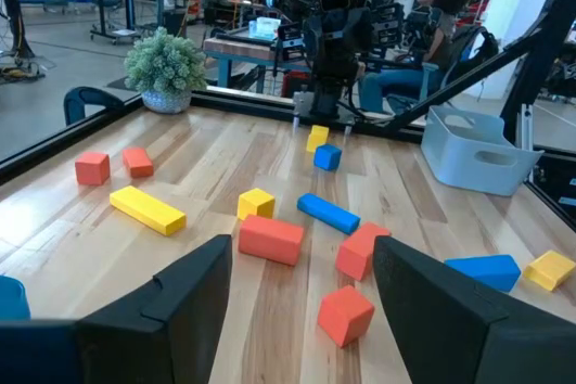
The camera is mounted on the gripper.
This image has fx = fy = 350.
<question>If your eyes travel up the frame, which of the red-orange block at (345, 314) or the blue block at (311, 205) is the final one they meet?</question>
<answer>the blue block</answer>
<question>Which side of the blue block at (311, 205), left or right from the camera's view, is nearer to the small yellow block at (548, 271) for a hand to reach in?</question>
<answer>right</answer>
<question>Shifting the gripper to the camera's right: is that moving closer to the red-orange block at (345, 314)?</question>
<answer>yes</answer>
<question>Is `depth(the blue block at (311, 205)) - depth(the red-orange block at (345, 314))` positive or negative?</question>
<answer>positive</answer>
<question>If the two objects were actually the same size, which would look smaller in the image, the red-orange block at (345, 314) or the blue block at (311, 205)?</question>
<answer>the blue block</answer>
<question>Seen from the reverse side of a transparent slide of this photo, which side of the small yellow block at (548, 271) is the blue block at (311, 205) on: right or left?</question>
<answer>right</answer>
